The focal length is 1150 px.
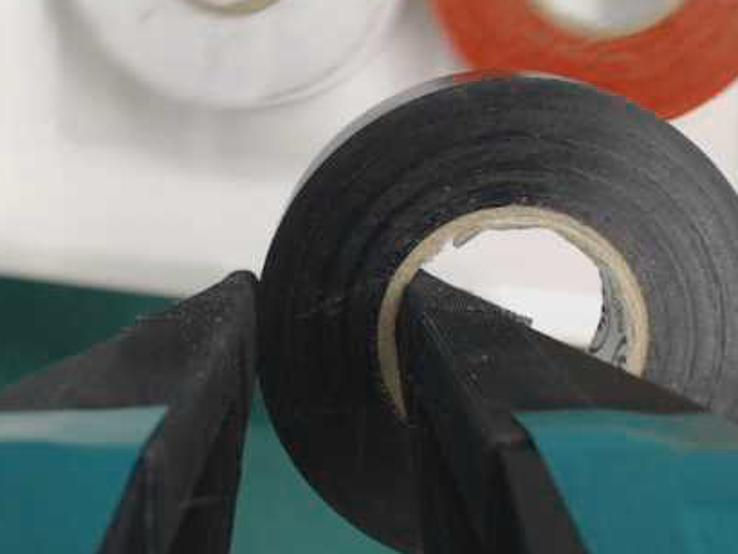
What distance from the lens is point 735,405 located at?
14.3 centimetres

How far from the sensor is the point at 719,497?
3.10 inches

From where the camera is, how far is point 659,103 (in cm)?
23.3

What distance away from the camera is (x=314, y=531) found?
0.899ft

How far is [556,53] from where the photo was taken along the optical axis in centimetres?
23.2

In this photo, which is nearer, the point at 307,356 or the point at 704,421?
the point at 704,421

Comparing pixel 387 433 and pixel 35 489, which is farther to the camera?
pixel 387 433

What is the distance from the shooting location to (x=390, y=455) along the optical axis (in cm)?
14.5

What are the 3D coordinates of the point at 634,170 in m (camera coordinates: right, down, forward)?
(0.031, -0.013, 0.138)

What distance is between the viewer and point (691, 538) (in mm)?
75

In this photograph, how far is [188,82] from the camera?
0.799 feet

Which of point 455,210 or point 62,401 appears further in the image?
point 455,210

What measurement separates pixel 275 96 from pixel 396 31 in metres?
0.031

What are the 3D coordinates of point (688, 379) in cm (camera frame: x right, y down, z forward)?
(3.9, 1.2, 14.2)

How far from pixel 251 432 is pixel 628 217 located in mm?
152

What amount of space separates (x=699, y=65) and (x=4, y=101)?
0.148m

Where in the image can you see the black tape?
[516,307]

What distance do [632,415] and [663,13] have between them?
15.4 centimetres
